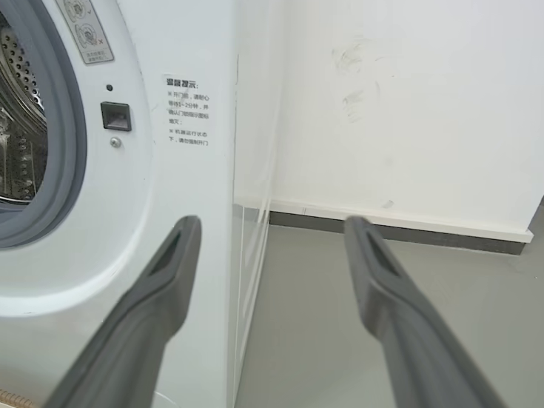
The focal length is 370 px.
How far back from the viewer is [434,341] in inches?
2.81

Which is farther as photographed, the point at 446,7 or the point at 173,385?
the point at 446,7

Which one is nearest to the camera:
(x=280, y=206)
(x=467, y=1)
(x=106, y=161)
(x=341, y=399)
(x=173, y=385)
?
(x=106, y=161)

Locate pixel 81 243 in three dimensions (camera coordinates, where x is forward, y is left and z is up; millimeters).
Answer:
(370, 196, -40)

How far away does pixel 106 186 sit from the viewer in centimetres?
32.9

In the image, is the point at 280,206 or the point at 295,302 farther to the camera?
the point at 280,206

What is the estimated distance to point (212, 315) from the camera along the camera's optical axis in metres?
0.371

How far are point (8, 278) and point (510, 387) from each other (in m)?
0.808

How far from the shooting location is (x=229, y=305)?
1.203ft

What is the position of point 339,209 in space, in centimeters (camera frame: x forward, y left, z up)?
(100.1, -18.3, -1.3)

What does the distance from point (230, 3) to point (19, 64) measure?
2.266 ft

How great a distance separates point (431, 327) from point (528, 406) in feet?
2.484

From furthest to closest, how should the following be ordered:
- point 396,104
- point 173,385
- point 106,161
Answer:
point 396,104 → point 173,385 → point 106,161

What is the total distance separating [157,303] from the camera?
0.266 ft

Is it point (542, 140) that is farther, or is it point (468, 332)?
point (542, 140)

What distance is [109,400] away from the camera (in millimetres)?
61

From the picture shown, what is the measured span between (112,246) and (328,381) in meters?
0.465

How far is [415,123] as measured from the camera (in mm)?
866

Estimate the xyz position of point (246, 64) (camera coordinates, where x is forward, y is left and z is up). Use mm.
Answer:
(281, 19, 107)

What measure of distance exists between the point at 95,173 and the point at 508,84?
0.862 meters

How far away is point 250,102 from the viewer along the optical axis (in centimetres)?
32.2

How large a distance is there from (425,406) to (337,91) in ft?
2.801

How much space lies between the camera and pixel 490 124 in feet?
2.774
